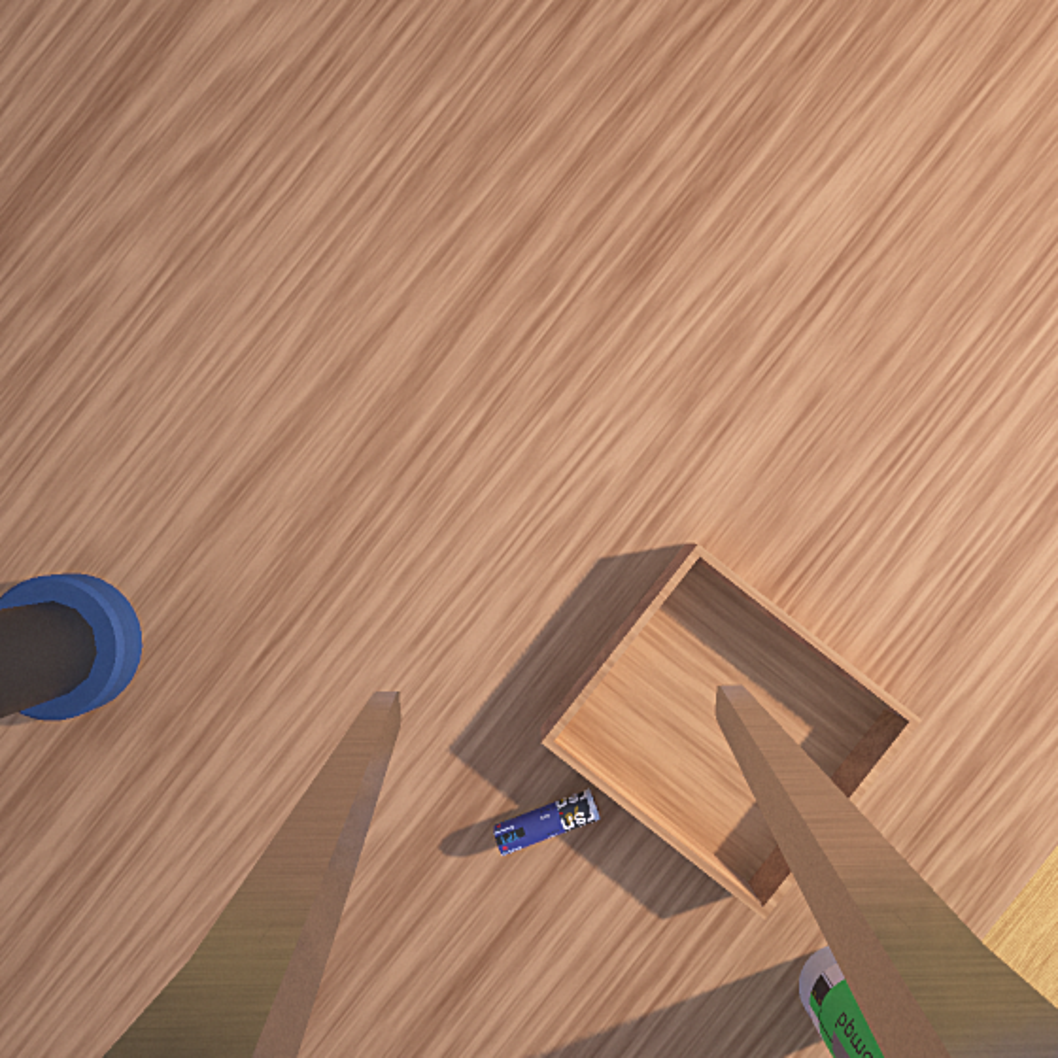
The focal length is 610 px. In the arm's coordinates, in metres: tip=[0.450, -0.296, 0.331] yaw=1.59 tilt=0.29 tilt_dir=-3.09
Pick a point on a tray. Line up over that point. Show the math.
Tray: pixel (677, 733)
Going straight down, the gripper lands at: (540, 586)
Error right in the picture ≈ 0.085 m
Error up in the picture ≈ -0.095 m
Picture right, in the arm's axes = (cos(yaw), sin(yaw)) = (cos(1.59), sin(1.59)) = (-0.019, 1.000)
Picture up, in the arm's axes = (-sin(yaw), cos(yaw)) = (-1.000, -0.019)
Move = error right × picture right + error up × picture up = 0.085 × (-0.019, 1.000) + (-0.095) × (-1.000, -0.019) = (0.093, 0.087) m
Goal = tip + move = (0.450, -0.296) + (0.093, 0.087) = (0.543, -0.209) m
Distance to move = √(0.093² + 0.087²) = 0.127 m
Lined up before the move (within 0.02 m)? 0.127 ≥ 0.02, so no
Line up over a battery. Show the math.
Battery: pixel (546, 822)
Going straight down, the gripper lands at: (540, 586)
Error right in the picture ≈ 0.001 m
Error up in the picture ≈ -0.143 m
Picture right, in the arm's axes = (cos(yaw), sin(yaw)) = (cos(1.59), sin(1.59)) = (-0.019, 1.000)
Picture up, in the arm's axes = (-sin(yaw), cos(yaw)) = (-1.000, -0.019)
Move = error right × picture right + error up × picture up = 0.001 × (-0.019, 1.000) + (-0.143) × (-1.000, -0.019) = (0.143, 0.004) m
Goal = tip + move = (0.450, -0.296) + (0.143, 0.004) = (0.593, -0.292) m
Distance to move = √(0.143² + 0.004²) = 0.143 m
Lined up before the move (within 0.02 m)? 0.143 ≥ 0.02, so no
